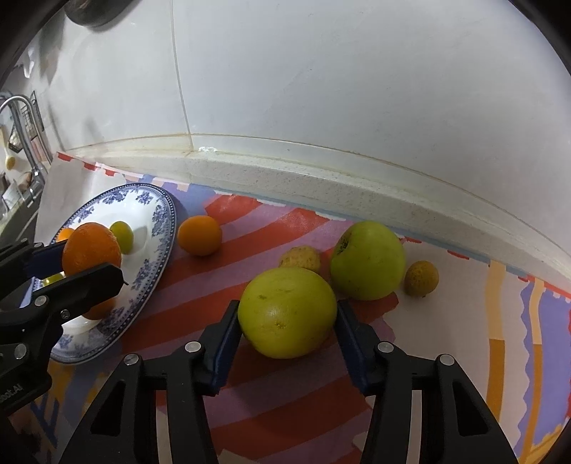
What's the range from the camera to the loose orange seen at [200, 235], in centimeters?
15.1 centimeters

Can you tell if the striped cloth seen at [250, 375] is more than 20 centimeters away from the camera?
no

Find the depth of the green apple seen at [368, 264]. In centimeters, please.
11.6 centimeters

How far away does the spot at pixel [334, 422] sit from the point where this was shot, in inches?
3.7 inches

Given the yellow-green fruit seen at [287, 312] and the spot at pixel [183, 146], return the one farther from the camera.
the spot at pixel [183, 146]

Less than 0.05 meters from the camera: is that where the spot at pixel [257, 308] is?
no

